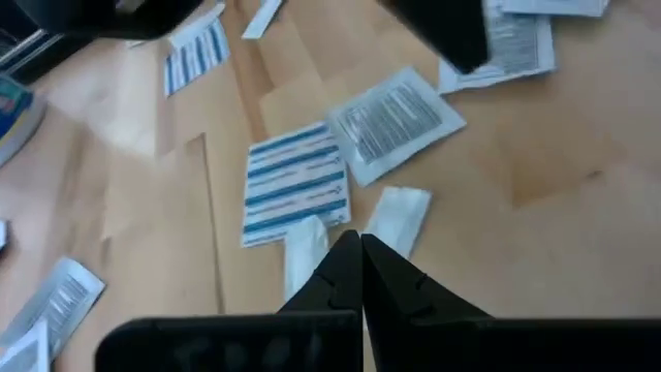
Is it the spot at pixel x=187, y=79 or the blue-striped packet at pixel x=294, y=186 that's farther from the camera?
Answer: That would be the spot at pixel x=187, y=79.
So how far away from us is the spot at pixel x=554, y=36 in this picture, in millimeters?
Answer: Roughly 151 millimeters.
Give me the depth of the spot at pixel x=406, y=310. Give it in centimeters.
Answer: The spot at pixel x=406, y=310 sits about 6.2 centimeters away.
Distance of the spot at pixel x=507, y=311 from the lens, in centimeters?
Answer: 11.0 centimeters or so.
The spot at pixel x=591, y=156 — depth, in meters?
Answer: It's about 0.122 meters away.
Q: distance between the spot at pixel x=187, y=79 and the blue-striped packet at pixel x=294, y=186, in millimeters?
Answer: Straight line: 160 millimeters.
